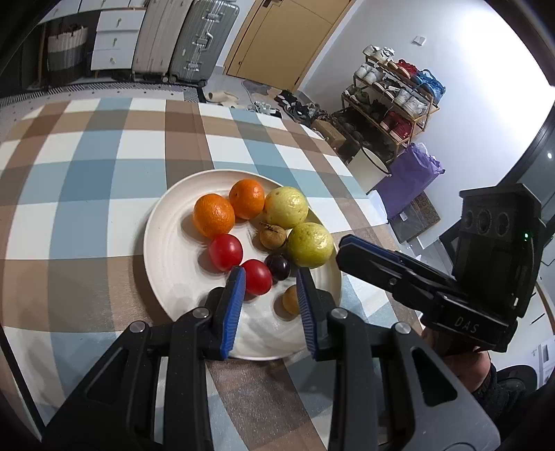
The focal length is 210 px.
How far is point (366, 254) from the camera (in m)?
0.155
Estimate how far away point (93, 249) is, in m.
0.171
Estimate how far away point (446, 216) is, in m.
1.439
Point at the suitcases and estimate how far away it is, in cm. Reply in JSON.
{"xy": [204, 41], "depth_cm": 131.2}
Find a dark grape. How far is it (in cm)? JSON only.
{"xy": [277, 266], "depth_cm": 24.4}
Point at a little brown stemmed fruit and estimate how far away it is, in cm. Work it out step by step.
Position in the image: (272, 236)
Edge pixels: (257, 236), (286, 238)
Apparent size = √((286 − 257)² + (238 − 236)²) = 29 px
Actual size ≈ 3.7 cm
Depth = focal length × actual size ÷ apparent size = 210 × 3.7 ÷ 29 = 26.8 cm
